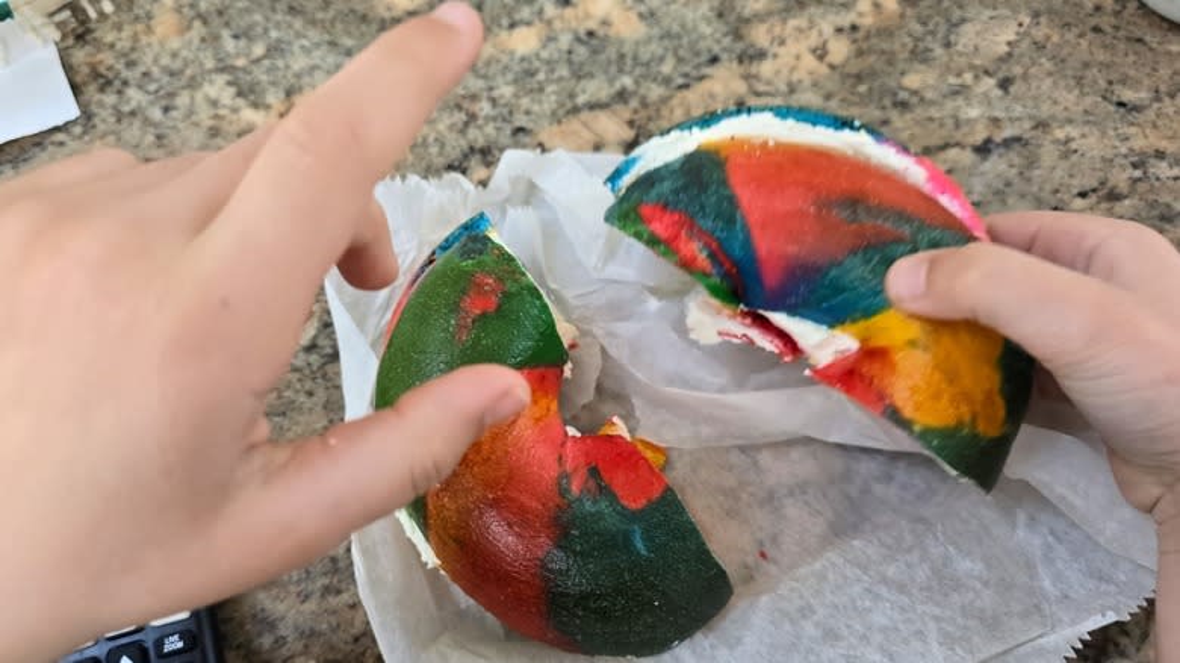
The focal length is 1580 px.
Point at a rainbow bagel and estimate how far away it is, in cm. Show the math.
Pixel: (542, 476)
Endpoints: (424, 267), (645, 654)
Size in pixels = sqrt((645 - 424)^2 + (654 - 267)^2) = 446 px
Physical size: about 10.5 cm
Depth = focal length * physical size / size in pixels = 1580 * 10.5 / 446 = 37.2 cm
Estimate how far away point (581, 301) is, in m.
0.44
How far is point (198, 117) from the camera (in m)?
0.49
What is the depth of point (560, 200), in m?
0.45
